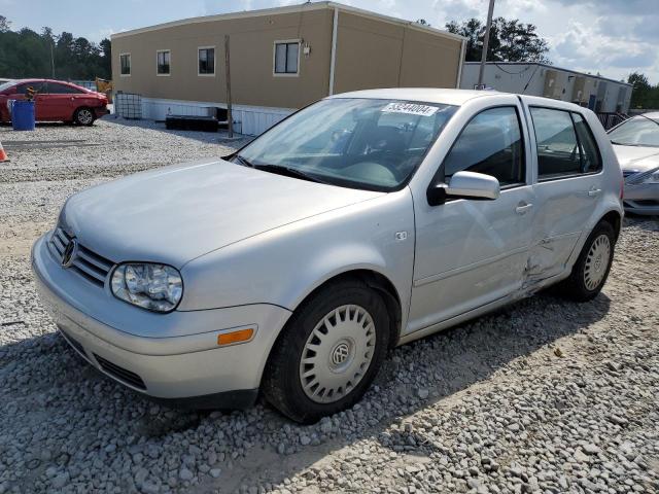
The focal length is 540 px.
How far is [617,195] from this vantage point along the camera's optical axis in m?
4.50

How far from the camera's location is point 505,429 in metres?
2.80

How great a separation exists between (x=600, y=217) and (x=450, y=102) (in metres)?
1.85

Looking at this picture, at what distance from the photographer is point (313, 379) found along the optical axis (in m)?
2.62

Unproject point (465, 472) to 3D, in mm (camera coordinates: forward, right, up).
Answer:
(2477, 631, -1044)

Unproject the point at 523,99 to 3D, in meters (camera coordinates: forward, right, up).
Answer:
(3.76, 1.36, 1.04)

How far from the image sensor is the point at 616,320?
434 centimetres

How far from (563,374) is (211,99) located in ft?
68.3

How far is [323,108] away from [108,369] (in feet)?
7.74

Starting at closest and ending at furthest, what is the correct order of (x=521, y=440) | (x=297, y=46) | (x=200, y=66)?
(x=521, y=440)
(x=297, y=46)
(x=200, y=66)

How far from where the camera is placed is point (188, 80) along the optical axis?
2308 cm

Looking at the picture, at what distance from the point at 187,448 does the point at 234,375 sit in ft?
1.54

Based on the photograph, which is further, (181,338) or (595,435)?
(595,435)

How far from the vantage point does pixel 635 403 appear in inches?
124

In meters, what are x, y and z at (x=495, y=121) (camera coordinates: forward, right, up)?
(3.47, 1.08, 0.81)

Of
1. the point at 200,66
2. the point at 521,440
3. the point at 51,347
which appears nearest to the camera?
the point at 521,440

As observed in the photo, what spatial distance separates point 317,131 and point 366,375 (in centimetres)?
166

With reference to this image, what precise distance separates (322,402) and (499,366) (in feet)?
4.49

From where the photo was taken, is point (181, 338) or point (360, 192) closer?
point (181, 338)

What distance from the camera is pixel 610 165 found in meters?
4.43

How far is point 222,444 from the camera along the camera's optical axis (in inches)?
99.7

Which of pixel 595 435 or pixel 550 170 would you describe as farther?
pixel 550 170

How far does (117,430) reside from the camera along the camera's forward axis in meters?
2.58
